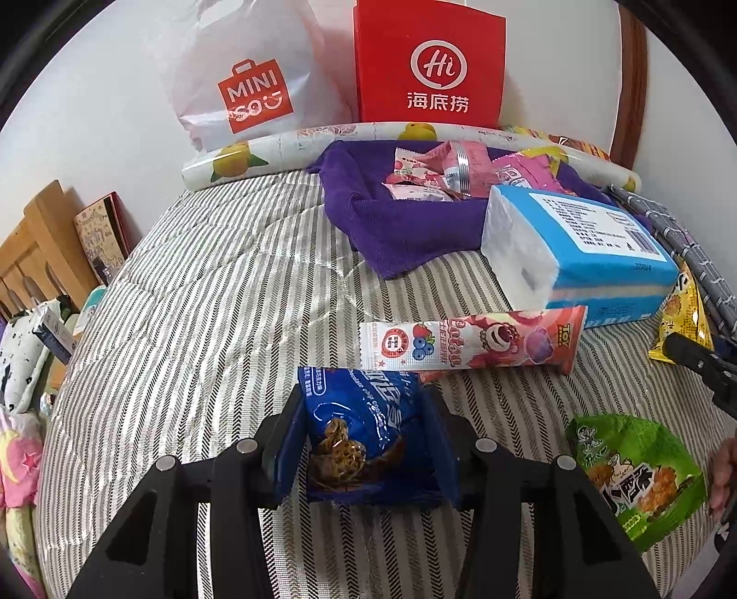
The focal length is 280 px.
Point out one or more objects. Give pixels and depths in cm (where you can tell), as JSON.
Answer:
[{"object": "blue cookie pack", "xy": [359, 433], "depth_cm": 9.3}, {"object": "striped bedcover", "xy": [207, 323], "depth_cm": 16.4}, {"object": "blue tissue pack", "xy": [585, 244], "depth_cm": 11.3}, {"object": "long pink snack pack", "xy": [470, 339], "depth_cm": 12.2}, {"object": "white plastic bag", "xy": [254, 83]}, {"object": "lemon-print roll", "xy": [277, 148], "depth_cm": 30.3}]

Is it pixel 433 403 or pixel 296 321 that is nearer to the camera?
pixel 433 403

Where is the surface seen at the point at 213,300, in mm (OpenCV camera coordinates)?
(-104, -14, 175)

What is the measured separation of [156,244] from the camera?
0.24 m

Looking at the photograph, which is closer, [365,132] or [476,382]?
[476,382]

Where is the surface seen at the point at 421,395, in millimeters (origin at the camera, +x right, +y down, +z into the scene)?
(22, 29, 104)

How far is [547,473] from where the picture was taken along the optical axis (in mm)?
61

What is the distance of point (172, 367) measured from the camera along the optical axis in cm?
14.1

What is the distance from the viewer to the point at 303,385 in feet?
0.34

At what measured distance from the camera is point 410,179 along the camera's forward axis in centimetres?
26.2

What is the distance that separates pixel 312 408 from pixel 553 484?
0.274 feet

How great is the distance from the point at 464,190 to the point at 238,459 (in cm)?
25.1

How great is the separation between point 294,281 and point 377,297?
59mm

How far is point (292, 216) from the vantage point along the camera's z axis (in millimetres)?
251

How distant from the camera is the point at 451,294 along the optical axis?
173 millimetres

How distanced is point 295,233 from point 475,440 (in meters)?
0.21

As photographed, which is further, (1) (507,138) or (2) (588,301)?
(1) (507,138)

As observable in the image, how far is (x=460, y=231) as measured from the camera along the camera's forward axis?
18.5cm
